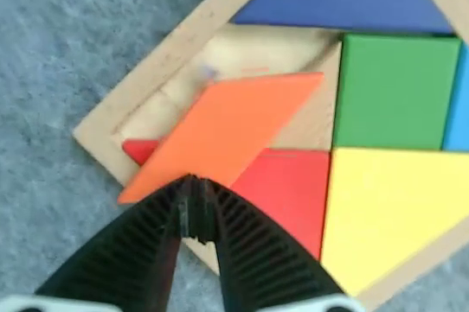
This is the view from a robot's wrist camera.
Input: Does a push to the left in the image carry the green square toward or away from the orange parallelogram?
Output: Toward.
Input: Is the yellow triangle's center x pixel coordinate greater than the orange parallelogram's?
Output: Yes.
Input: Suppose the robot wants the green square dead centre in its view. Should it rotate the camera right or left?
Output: Right.
